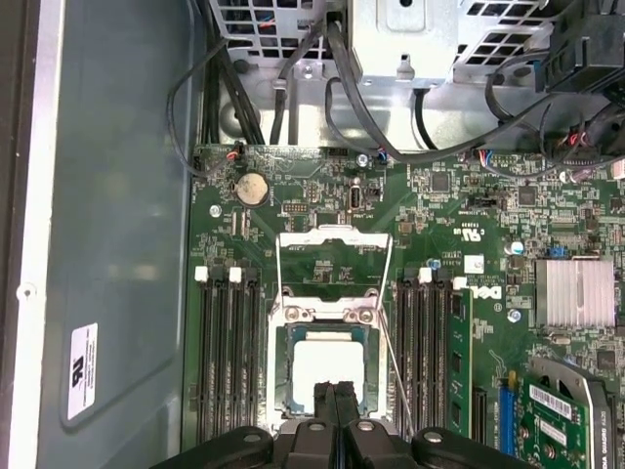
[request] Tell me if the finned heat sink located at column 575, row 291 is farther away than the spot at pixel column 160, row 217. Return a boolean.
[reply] True
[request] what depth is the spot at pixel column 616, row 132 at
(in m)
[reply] 0.255 m
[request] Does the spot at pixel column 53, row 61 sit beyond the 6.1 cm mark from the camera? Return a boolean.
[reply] True
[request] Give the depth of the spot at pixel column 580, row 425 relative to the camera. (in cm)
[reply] 18.1 cm
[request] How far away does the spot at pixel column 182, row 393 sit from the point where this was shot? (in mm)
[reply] 245 mm
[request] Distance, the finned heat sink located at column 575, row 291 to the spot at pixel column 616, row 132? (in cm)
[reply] 11.1 cm
